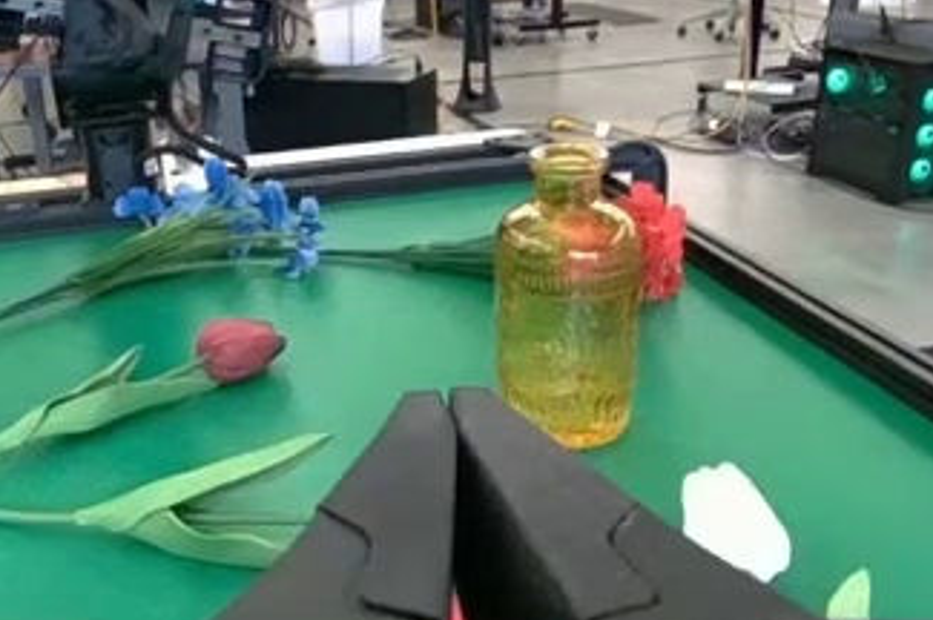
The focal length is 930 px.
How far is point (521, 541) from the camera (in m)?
0.072
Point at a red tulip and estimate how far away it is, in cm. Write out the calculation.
Pixel: (236, 343)
Edge pixels: (196, 351), (279, 351)
Size in pixels = 279 - 196 = 83 px
True size ~ 4.3 cm
Depth = focal length * true size / size in pixels = 930 * 4.3 / 83 = 48.2 cm
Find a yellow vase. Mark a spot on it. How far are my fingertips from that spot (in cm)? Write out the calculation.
Where the fingertips would meet: pixel (422, 442), depth ~ 10.9 cm
Yellow vase: pixel (566, 245), depth ~ 38.7 cm
Ahead = object depth - fingertip depth = 38.7 - 10.9 = 27.8 cm
Right of the fingertips ~ 8.7 cm
Down from the fingertips ~ -3.5 cm
Distance = sqrt(ahead**2 + right**2 + down**2) = sqrt(27.8**2 + 8.7**2 + (-3.5)**2) = 29.3 cm
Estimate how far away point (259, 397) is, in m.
0.471
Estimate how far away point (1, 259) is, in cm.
68.1
